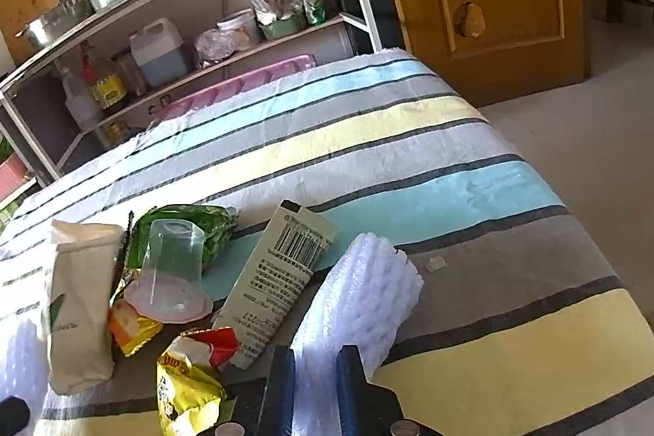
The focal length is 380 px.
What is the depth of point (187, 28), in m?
1.071
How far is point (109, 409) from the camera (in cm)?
16.8
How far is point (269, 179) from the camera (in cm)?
25.8
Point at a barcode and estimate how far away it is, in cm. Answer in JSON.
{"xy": [301, 242], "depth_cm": 17.8}
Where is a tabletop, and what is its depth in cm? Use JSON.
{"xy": [498, 232], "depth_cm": 16.7}
